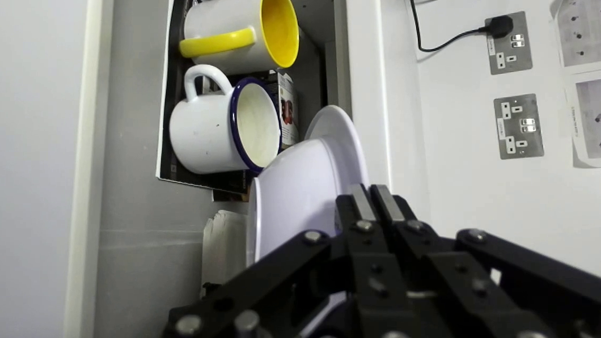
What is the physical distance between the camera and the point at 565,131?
31.41 inches

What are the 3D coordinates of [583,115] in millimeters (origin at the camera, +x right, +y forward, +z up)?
(611, 789, 115)

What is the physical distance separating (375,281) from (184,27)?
364mm

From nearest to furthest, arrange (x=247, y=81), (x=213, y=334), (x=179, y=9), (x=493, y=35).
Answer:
(x=213, y=334), (x=247, y=81), (x=179, y=9), (x=493, y=35)

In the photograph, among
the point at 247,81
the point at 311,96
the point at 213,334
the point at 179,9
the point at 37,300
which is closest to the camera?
the point at 213,334

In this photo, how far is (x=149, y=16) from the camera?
340 mm

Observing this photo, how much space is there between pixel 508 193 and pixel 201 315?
34.94 inches

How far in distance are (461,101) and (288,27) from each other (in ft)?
2.052

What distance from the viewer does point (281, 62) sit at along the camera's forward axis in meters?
0.396

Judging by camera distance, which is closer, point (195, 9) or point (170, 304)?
point (170, 304)

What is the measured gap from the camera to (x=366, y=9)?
387mm

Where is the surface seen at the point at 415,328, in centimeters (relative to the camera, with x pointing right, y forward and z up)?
(2.3, 7.4, -3.2)

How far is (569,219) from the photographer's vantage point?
77.5 centimetres

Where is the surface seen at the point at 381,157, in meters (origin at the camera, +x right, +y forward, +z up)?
(0.080, 0.358, 0.012)

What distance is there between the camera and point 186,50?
0.343 m

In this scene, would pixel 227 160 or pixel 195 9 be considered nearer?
pixel 227 160

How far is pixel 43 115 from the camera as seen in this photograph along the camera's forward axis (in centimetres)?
14.0

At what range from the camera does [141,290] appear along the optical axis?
0.307 meters

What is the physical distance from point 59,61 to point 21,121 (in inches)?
1.17

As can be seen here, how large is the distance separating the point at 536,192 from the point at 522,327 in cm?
87.1

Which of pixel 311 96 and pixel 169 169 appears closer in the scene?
pixel 169 169

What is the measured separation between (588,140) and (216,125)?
828mm

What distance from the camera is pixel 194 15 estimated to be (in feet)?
1.230
